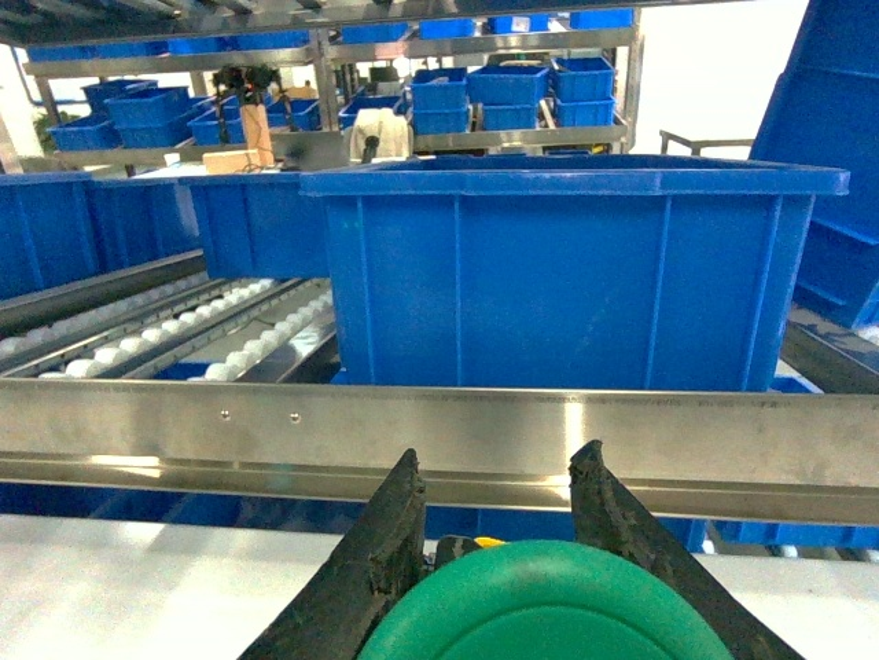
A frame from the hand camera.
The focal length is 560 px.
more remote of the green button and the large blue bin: large blue bin
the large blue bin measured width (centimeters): 15.0
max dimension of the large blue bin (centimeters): 31.7
